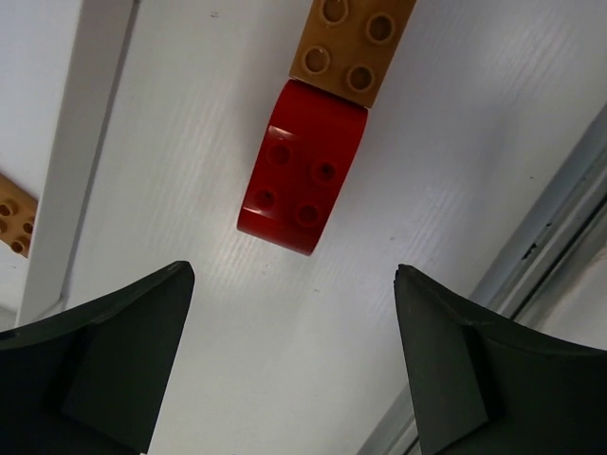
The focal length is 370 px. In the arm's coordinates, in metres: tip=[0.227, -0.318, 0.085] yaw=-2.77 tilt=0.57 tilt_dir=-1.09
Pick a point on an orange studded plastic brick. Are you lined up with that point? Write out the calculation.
Orange studded plastic brick: pixel (351, 37)
Where the gripper would land: (302, 221)
Offset right in the image ≈ 0.021 m
Offset up in the image ≈ 0.085 m
Image right, in the arm's axes = (cos(yaw), sin(yaw)) = (cos(-2.77), sin(-2.77)) = (-0.932, -0.363)
Image up, in the arm's axes = (-sin(yaw), cos(yaw)) = (0.363, -0.932)
Move = offset right * image right + offset up * image up = 0.021 * (-0.932, -0.363) + 0.085 * (0.363, -0.932) = (0.011, -0.087) m
Goal = tip + move = (0.227, -0.318) + (0.011, -0.087) = (0.238, -0.405) m
Length of the move = sqrt(0.011^2 + (-0.087)^2) = 0.088 m
Lined up (within 0.02 m)? 0.088 >= 0.02, so no
